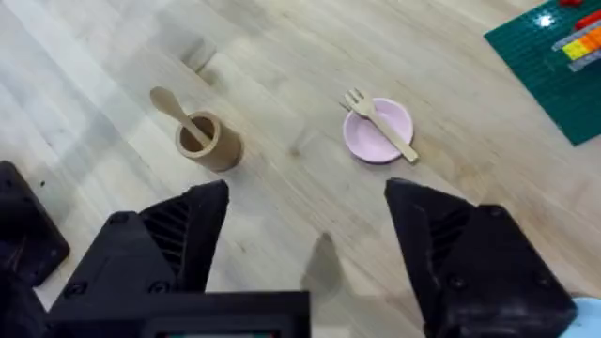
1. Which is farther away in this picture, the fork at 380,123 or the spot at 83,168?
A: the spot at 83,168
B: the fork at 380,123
A
